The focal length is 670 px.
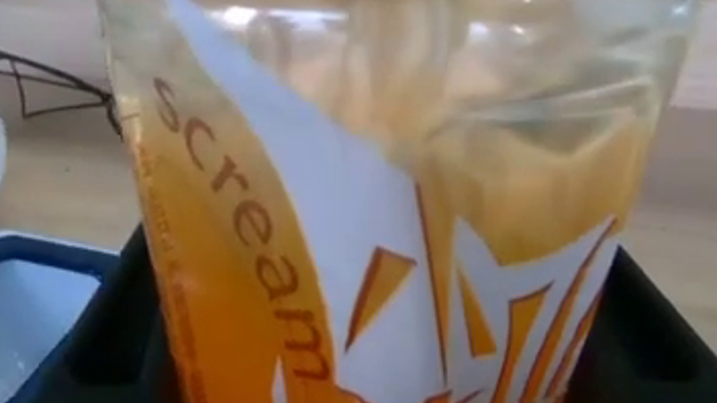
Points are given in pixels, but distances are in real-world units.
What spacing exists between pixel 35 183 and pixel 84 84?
191 millimetres

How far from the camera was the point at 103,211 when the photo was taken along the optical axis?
17.59 inches

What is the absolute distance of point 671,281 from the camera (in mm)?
335

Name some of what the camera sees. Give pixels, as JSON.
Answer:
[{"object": "drink bottle", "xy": [376, 350]}]

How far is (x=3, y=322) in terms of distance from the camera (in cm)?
24.8

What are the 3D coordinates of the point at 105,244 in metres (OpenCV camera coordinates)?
(-0.158, 0.027, 0.410)

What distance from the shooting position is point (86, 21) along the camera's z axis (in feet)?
2.16

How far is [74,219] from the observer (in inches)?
17.38

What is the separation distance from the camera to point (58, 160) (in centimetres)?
52.2

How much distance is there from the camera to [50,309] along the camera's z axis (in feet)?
0.82

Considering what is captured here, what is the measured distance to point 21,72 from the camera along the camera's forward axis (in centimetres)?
67.8

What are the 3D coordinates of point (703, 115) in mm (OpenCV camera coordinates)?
(231, -57, 463)
